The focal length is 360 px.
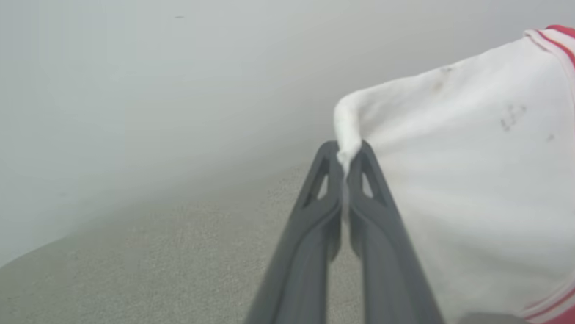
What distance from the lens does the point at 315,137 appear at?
0.632m

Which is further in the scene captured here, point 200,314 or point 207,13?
point 207,13

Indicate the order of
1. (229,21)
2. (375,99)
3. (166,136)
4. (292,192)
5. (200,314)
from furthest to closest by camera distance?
(166,136), (229,21), (292,192), (200,314), (375,99)

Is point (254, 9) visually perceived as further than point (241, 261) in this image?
Yes

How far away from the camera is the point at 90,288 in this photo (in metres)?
0.384

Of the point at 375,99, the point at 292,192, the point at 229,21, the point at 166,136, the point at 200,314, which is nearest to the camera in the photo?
the point at 375,99

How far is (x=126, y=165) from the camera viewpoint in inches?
24.23

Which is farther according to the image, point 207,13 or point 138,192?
point 138,192

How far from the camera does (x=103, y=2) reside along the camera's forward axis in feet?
1.523

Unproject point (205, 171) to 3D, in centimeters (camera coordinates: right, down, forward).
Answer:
(-13.4, 1.4, 64.3)

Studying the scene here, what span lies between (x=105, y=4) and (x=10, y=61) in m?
0.142

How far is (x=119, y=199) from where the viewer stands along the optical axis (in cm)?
65.3

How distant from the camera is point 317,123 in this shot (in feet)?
2.024

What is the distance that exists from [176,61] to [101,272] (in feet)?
0.909

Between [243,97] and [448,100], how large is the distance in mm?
473

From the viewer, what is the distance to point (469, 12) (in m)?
0.531

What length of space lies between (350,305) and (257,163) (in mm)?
394

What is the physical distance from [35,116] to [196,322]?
15.77 inches

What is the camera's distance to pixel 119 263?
0.401m

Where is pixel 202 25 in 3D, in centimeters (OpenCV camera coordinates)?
(-11.4, -18.5, 49.5)

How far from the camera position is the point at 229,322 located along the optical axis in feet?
1.015

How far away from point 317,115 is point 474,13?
1.037ft

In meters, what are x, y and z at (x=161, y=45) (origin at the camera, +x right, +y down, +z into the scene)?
(-0.167, -0.157, 0.505)
